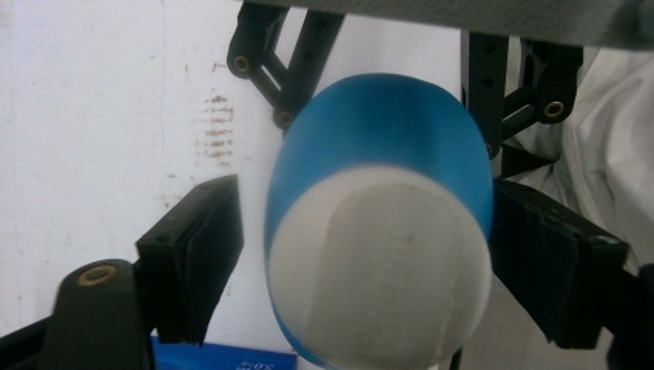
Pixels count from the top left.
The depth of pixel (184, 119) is 346 mm.
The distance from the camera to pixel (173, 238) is 87 mm.
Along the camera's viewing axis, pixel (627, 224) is 376 mm out.
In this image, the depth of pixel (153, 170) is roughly 354 mm.
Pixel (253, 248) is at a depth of 347 mm.
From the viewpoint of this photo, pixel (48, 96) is 361 mm away.
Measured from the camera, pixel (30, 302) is 384 mm away.
